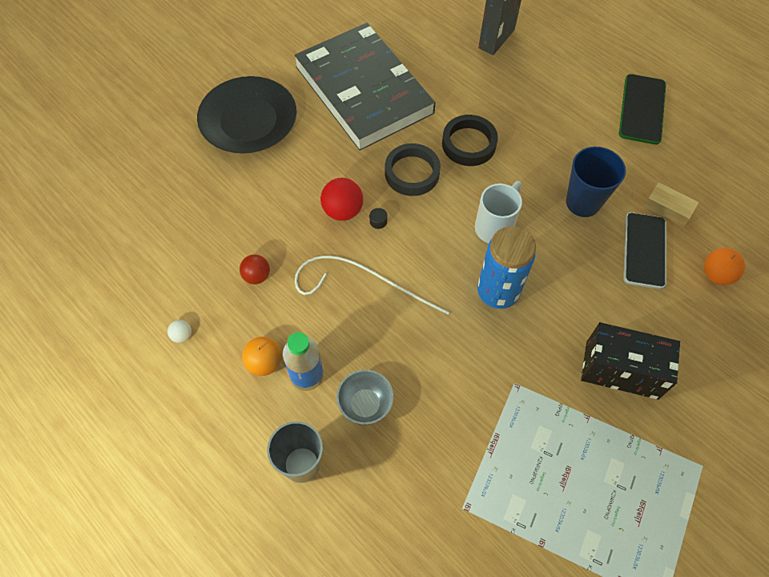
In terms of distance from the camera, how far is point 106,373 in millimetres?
1098

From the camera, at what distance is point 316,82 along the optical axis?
4.369 ft

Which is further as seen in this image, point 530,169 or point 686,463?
point 530,169

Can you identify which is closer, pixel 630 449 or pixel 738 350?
pixel 630 449

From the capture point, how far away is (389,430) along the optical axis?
1.060 metres

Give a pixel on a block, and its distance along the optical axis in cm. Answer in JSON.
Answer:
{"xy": [671, 204], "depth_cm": 121.5}

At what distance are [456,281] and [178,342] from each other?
461 millimetres

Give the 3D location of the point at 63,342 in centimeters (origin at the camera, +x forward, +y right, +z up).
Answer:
(112.2, -51.1, -8.6)

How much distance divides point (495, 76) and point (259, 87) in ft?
1.512

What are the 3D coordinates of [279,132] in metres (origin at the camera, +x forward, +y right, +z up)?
(1.300, -0.193, 0.288)

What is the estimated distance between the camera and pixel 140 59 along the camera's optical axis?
1.398 meters

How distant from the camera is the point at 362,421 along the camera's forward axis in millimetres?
1053

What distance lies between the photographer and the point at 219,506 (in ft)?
3.306

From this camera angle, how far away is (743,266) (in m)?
1.138

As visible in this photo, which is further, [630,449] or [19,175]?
[19,175]

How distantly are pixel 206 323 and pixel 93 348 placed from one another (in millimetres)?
179

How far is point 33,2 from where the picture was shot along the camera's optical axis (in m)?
1.469

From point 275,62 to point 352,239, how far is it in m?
0.439
